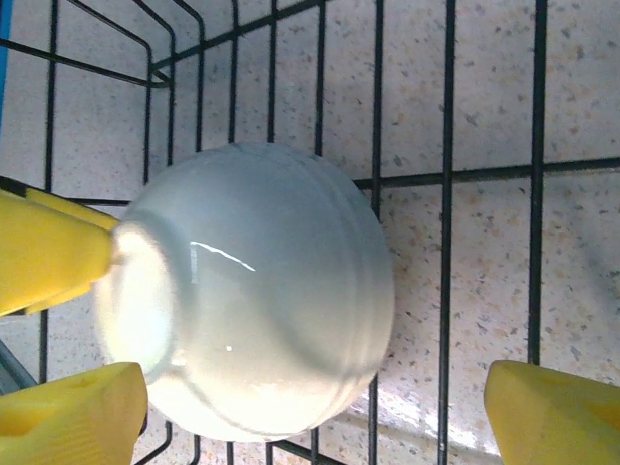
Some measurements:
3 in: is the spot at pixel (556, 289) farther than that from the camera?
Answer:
Yes
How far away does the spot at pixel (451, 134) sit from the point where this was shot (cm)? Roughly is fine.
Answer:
Around 15 cm
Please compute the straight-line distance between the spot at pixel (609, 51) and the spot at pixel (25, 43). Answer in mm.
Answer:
Around 531 mm
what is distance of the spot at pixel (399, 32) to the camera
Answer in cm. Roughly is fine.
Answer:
Around 16 cm
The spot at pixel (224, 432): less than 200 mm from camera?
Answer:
Yes
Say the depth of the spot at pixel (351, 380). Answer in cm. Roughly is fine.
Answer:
Around 12 cm
